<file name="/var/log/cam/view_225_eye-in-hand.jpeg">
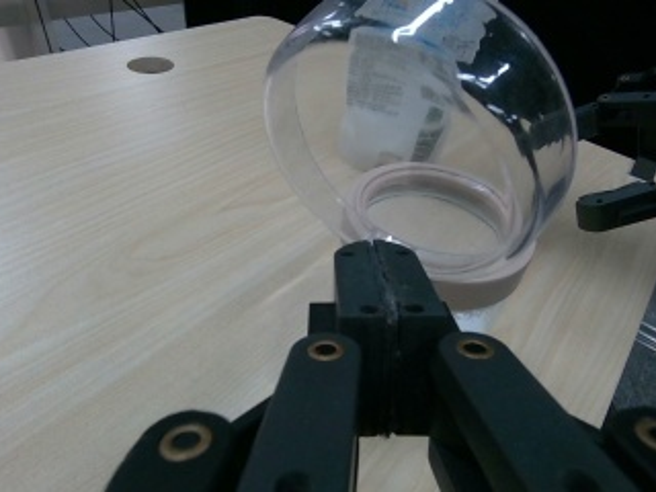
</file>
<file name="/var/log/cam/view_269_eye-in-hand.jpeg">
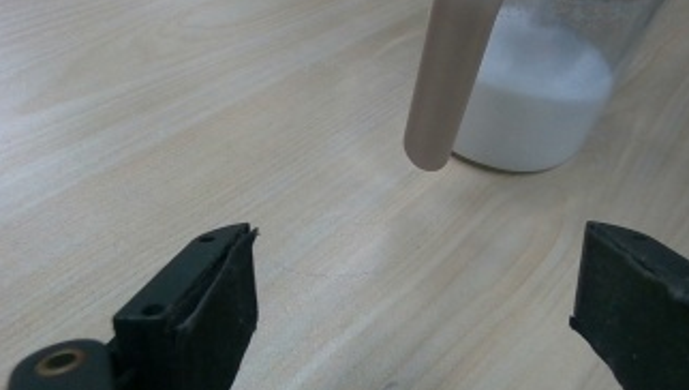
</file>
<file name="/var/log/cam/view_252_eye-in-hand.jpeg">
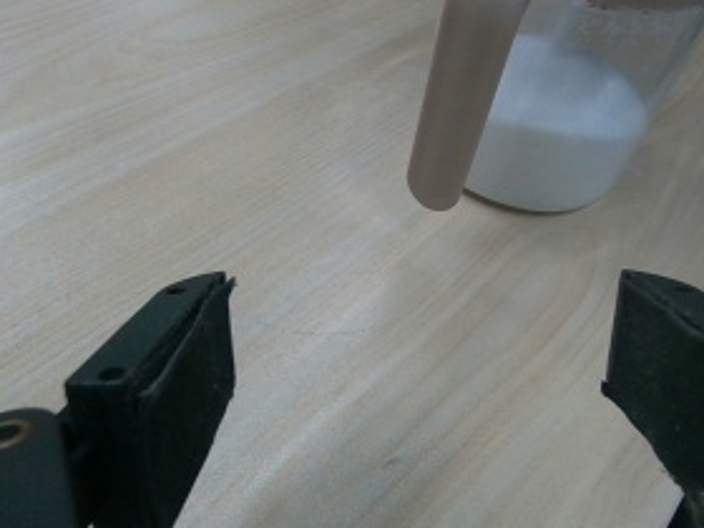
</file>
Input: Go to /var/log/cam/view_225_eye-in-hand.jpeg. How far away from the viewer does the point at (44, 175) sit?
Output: 32.9 cm
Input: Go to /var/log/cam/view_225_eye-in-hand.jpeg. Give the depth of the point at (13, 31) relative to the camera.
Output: 135.5 cm
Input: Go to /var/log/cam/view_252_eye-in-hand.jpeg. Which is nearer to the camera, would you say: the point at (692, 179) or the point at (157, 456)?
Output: the point at (157, 456)
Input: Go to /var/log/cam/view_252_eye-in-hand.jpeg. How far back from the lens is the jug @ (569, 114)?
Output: 16.2 cm
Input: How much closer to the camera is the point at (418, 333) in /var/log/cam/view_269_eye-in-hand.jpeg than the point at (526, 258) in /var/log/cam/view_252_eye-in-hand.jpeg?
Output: 3.7 cm
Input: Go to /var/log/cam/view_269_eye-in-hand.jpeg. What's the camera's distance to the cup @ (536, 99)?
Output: 16.4 cm
